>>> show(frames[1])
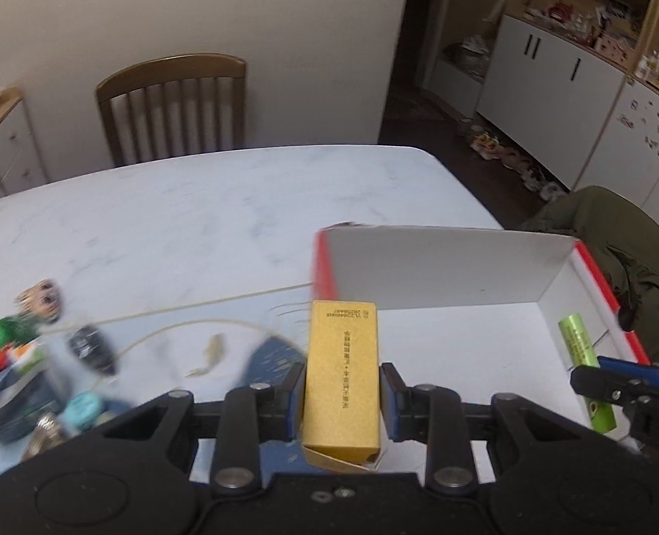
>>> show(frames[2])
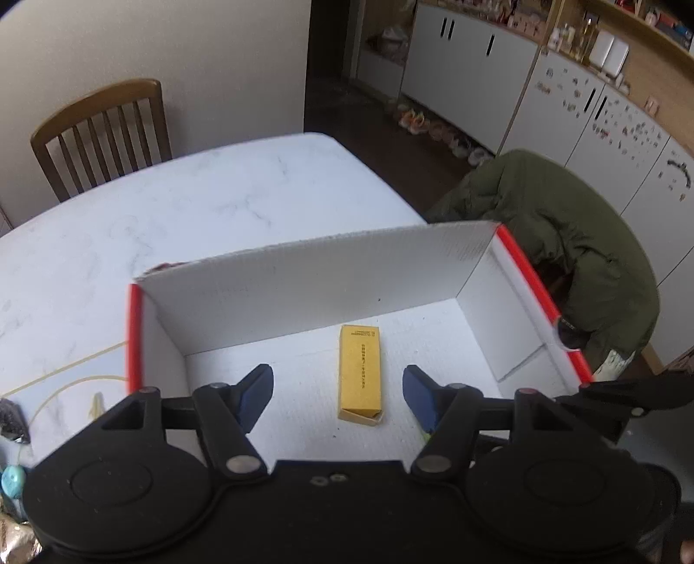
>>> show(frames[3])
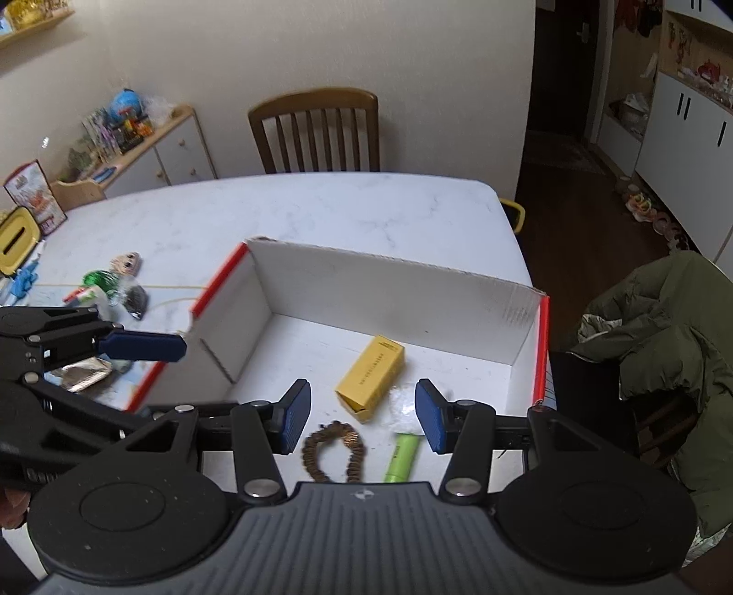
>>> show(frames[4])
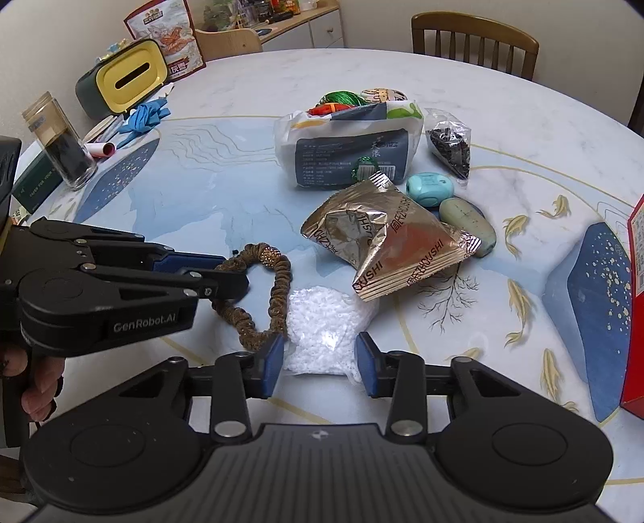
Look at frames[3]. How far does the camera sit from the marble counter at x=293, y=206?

Somewhere near 53.8 centimeters.

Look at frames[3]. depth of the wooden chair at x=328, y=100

Estimated at 97.4 centimeters.

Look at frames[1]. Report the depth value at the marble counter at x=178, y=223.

It's 44.3 centimeters away.

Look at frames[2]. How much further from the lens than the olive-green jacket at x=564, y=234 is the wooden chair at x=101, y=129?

Approximately 17.7 centimeters.

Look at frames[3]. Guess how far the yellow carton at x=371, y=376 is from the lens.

Approximately 29.2 centimeters.

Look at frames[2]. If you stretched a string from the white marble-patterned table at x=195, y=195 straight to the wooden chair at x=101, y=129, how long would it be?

About 75.2 centimeters apart.

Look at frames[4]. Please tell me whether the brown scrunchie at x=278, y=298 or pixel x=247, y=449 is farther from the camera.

I think the brown scrunchie at x=278, y=298.

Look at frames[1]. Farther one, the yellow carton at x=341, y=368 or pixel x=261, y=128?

I think pixel x=261, y=128.

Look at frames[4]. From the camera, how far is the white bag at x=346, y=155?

22.7 centimeters.

